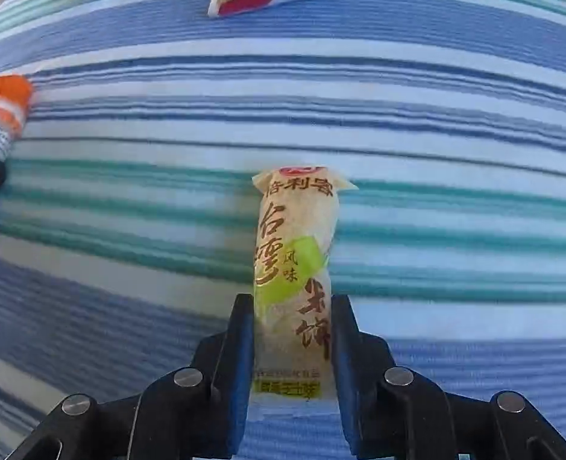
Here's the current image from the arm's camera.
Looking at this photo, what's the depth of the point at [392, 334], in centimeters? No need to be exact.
12 cm from the camera.
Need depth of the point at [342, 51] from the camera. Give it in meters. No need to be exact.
0.16 m or so.
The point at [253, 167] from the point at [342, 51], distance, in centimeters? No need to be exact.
Best guess: 7 cm.
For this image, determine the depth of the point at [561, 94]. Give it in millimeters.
It's 141 mm away.
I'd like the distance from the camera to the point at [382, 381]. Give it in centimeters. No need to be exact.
About 8 cm.
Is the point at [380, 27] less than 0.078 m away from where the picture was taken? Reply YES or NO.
NO
